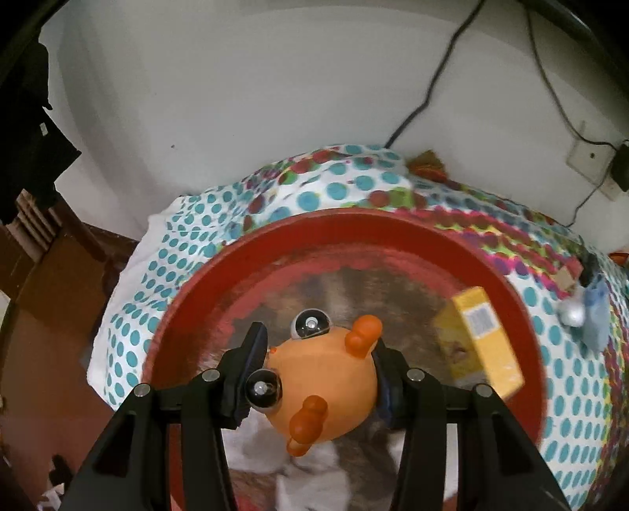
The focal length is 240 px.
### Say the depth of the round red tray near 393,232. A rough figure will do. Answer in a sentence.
The distance between the camera and the round red tray near 393,232 comes out to 223 mm.

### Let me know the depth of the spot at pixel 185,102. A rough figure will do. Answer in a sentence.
The spot at pixel 185,102 appears at a camera distance of 323 mm.

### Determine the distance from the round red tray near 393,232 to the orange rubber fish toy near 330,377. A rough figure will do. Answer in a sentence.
The segment joining the round red tray near 393,232 and the orange rubber fish toy near 330,377 has a length of 178 mm.

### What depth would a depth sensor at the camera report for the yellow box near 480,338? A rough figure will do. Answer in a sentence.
The yellow box near 480,338 lies at roughly 133 mm from the camera.

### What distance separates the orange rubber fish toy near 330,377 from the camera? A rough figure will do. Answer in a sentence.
Relative to the camera, the orange rubber fish toy near 330,377 sits at a depth of 76 mm.

